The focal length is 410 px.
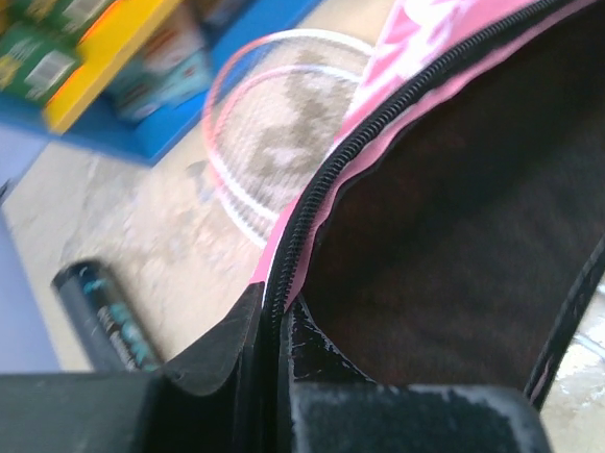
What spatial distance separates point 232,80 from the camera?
480mm

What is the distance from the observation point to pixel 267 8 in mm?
463

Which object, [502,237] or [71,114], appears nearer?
[502,237]

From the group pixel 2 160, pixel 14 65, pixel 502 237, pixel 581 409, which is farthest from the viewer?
pixel 2 160

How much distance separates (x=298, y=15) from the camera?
446 mm

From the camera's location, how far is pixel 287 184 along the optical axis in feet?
1.42

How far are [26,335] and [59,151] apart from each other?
11.20 inches

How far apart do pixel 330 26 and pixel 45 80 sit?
294 mm

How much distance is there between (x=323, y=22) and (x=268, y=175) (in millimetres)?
178

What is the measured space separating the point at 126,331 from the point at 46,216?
285mm

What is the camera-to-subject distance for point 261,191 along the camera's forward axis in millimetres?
451

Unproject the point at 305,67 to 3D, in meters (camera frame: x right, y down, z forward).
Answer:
(0.003, -0.171, 0.434)

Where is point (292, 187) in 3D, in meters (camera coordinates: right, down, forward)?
(-0.011, -0.041, 0.431)

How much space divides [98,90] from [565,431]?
50.7 cm

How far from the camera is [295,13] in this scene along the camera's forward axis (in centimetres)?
44.6

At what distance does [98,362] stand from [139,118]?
1.011 ft

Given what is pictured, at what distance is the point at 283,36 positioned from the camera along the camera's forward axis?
1.448ft

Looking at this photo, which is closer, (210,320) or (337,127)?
(337,127)

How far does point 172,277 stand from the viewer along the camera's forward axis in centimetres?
50.4

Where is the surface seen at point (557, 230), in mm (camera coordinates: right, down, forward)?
(171, 3, 272)

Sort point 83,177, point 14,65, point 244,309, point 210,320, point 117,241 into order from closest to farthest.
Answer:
point 244,309 < point 14,65 < point 210,320 < point 117,241 < point 83,177

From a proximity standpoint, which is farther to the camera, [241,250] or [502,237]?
[241,250]

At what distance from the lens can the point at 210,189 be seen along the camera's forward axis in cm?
49.0
